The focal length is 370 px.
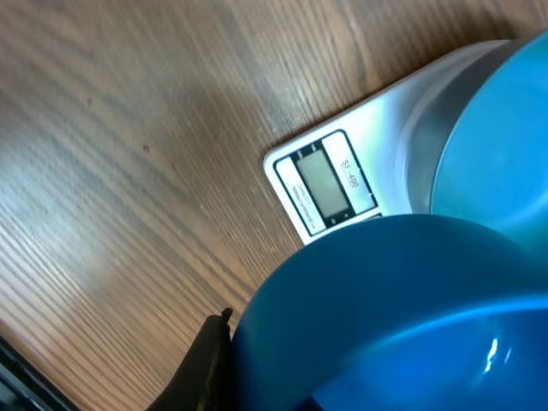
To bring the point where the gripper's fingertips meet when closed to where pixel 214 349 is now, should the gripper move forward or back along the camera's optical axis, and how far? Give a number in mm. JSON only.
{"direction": "back", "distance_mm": 22}

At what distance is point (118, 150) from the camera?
260 millimetres

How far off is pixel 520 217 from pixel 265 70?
0.700ft

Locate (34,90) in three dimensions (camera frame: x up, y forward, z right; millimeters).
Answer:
(78, 237, -161)

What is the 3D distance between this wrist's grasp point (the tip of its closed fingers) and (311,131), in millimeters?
192

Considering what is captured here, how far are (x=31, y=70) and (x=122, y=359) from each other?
246 mm

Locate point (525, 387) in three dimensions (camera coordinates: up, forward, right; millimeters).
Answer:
(-46, 99, 64)

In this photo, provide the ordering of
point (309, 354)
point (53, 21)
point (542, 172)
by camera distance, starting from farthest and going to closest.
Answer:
point (542, 172) → point (53, 21) → point (309, 354)

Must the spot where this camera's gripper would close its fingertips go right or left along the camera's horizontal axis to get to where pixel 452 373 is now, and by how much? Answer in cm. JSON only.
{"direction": "right", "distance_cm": 5.8}

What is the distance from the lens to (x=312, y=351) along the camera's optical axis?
63mm

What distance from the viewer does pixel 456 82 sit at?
0.702 feet

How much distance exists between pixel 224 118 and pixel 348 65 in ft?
0.32

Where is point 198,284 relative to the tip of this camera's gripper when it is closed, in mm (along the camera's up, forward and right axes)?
(-33, 213, -56)

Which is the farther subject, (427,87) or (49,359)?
(49,359)

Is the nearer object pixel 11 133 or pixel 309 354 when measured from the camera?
pixel 309 354

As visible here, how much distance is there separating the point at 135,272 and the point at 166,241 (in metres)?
0.04

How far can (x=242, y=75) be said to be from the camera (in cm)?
25.8

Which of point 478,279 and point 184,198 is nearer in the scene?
point 478,279

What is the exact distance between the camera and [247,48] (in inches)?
9.93

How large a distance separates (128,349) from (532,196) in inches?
13.59

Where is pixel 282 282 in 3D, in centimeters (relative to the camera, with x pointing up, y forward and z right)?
(-1.7, 8.4, 0.2)

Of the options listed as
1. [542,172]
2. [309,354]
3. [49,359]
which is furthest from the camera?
[49,359]

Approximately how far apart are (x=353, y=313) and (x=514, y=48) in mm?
182

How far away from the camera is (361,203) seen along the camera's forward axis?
0.28 m

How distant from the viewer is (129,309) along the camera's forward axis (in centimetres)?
30.5

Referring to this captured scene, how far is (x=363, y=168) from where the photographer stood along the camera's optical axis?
0.27 metres

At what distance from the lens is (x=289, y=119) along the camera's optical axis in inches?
10.78
